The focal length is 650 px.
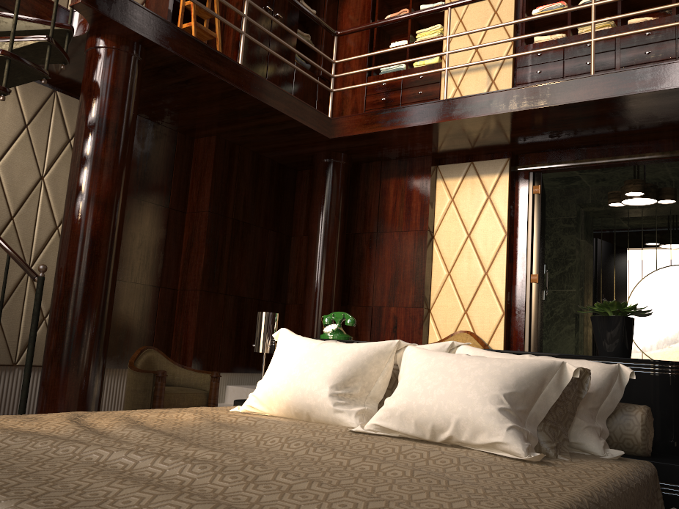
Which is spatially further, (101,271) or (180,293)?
(180,293)

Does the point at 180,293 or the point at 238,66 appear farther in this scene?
the point at 180,293

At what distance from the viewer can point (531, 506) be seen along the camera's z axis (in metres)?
1.11

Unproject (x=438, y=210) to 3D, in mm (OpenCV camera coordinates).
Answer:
(790, -353, 5178)

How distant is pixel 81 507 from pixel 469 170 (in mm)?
4529

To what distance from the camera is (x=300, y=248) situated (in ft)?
18.9

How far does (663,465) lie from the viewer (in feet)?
6.19

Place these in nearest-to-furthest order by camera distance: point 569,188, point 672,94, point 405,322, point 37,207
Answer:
point 672,94, point 37,207, point 405,322, point 569,188

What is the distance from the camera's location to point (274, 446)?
1.50 metres

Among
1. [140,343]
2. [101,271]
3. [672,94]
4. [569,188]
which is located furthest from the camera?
[569,188]

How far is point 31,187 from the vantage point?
4.04m

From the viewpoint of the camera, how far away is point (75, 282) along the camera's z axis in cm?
330

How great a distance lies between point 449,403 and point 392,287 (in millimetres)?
3466

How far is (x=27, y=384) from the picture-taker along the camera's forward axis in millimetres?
3227

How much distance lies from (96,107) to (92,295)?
999mm

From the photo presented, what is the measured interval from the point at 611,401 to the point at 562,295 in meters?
4.31

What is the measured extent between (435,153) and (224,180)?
168 centimetres

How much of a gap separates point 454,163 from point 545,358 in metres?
3.22

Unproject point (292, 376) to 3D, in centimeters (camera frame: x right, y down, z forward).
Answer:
(-15, 39, 206)

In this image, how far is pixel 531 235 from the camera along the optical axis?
4.90 meters

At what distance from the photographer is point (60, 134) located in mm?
4210

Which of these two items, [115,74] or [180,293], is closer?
[115,74]

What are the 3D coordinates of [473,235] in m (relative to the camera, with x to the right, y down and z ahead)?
(1.02, -0.15, 4.99)
